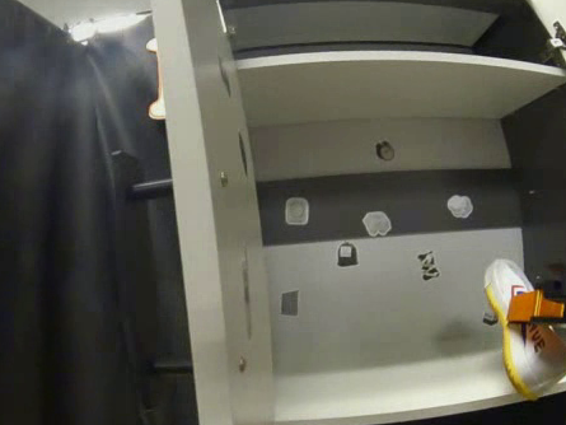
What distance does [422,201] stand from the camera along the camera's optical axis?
574mm

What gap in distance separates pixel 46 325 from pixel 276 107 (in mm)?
607

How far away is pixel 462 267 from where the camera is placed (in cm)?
56.9

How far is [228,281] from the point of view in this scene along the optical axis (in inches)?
6.45

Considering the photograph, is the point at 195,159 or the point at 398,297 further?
the point at 398,297

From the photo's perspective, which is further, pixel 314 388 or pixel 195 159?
pixel 314 388

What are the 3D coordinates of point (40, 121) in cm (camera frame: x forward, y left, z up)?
(74.0, 49.4, 24.5)

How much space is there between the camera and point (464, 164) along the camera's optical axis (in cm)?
58.0

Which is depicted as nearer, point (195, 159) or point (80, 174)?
point (195, 159)

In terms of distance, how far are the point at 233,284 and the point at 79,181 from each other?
851 mm

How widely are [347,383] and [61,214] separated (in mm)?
689

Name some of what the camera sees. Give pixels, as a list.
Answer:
- white shoe (524, 340)

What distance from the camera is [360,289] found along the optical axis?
563 millimetres

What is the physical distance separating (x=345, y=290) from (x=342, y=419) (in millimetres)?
227

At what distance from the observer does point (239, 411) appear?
164mm

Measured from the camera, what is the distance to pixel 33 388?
1.838ft

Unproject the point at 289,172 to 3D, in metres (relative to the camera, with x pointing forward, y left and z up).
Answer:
(0.571, -0.011, 0.064)

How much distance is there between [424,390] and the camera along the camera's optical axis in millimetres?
421
